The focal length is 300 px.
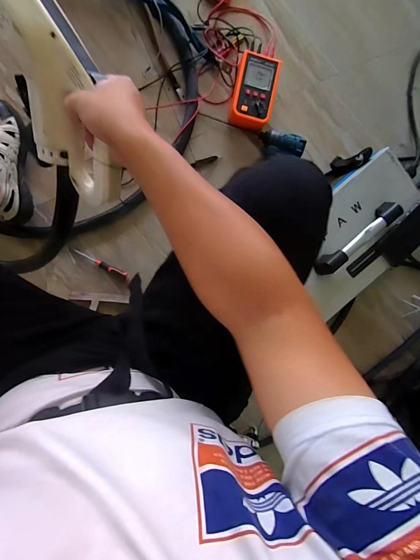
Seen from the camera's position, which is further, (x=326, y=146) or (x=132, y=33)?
(x=326, y=146)

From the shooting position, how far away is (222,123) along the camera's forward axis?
2.740 feet

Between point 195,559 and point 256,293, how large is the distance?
7.22 inches

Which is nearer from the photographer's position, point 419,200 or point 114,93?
point 114,93

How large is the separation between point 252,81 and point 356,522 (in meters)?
0.879

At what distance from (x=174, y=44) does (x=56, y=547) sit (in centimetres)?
97.4

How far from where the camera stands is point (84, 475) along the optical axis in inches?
8.81

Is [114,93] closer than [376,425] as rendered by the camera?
No

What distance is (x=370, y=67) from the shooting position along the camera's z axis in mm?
885

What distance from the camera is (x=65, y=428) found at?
262 mm

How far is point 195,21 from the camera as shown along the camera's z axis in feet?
2.608

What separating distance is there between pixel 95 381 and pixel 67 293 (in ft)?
1.821

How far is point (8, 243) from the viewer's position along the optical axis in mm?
804

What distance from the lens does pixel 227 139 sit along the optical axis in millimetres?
833

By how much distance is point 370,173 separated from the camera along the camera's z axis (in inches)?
28.60

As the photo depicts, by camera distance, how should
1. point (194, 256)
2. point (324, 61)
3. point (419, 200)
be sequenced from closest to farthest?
1. point (194, 256)
2. point (419, 200)
3. point (324, 61)

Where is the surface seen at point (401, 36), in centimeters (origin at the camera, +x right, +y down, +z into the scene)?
(55.9, -71.0, 87.8)

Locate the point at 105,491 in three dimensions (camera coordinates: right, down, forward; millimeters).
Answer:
(-75, 151, 215)

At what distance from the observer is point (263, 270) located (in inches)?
10.43

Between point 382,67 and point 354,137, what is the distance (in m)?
0.231

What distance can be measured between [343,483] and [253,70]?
879 mm

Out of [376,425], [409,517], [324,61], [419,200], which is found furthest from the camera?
[324,61]

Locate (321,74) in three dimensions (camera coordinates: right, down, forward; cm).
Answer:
(32.2, -59.4, 87.0)
